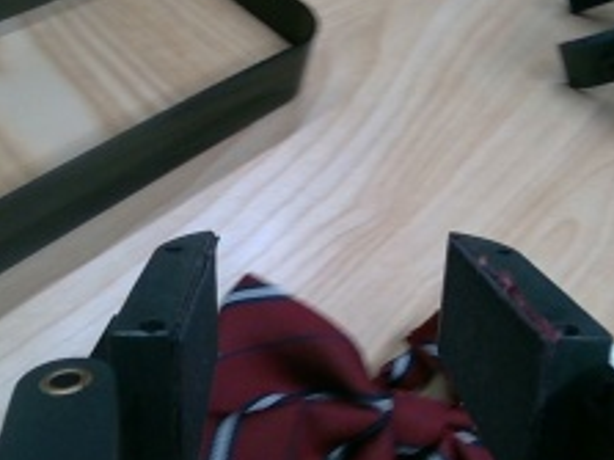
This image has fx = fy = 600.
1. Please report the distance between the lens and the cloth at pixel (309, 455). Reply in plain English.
Around 15.4 centimeters.
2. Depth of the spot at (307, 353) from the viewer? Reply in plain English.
Estimated at 17.0 centimeters.
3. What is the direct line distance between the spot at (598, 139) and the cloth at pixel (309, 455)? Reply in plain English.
Approximately 20.3 centimeters.
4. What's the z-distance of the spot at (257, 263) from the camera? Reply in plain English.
Somewhere near 20.3 centimeters.
